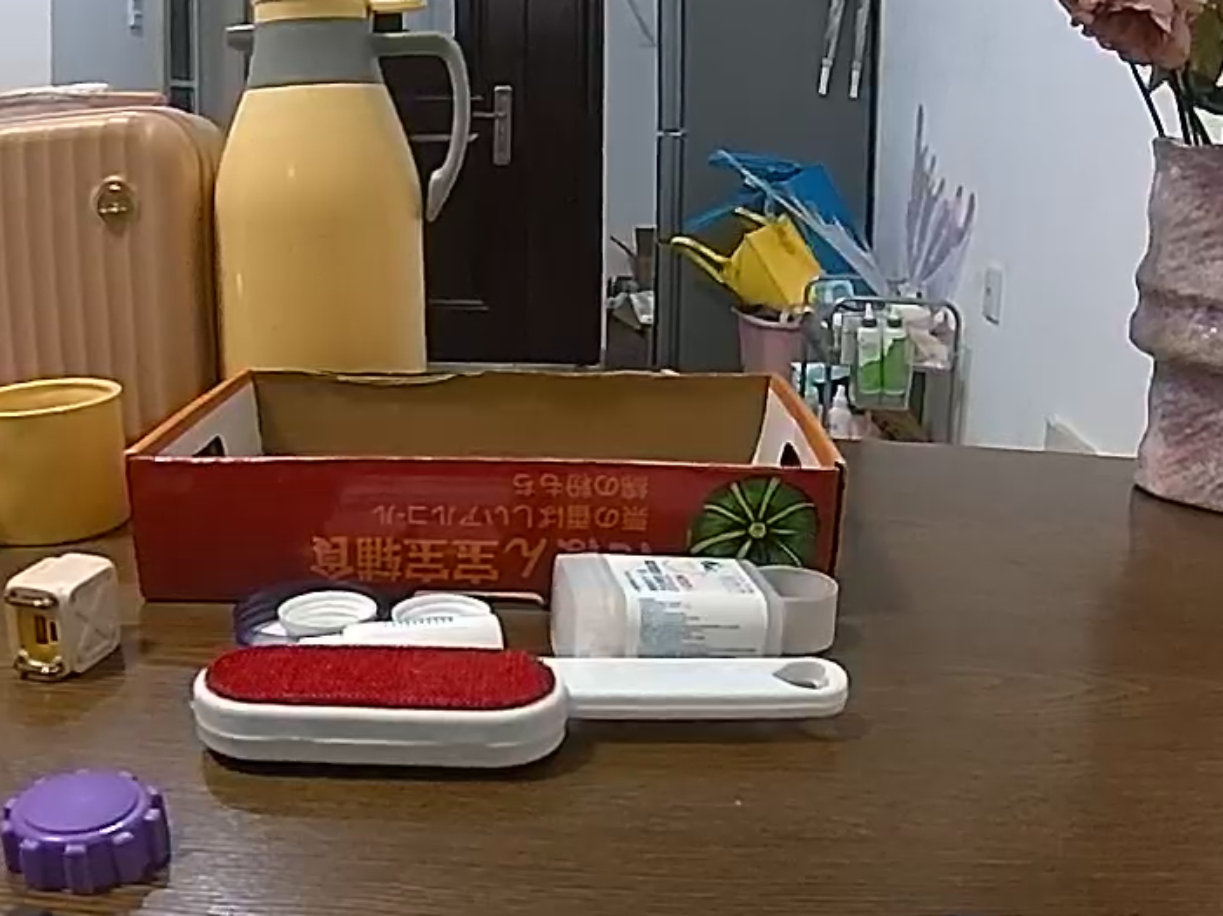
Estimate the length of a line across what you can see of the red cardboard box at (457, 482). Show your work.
Real size ≈ 32.3 cm
Opposite edges: (130, 488), (842, 476)
Size in pixels = √((842 − 130)² + (488 − 476)²) = 712 px
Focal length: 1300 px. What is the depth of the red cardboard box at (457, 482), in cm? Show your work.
Depth = focal length × real size / size in pixels = 1300 × 32.3 / 712 = 59.0 cm
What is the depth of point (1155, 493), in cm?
78.7
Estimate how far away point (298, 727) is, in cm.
43.7
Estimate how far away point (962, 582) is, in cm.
62.8
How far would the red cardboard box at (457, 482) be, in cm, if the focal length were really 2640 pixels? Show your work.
Depth = focal length × real size / size in pixels = 2640 × 32.3 / 712 = 119.8 cm
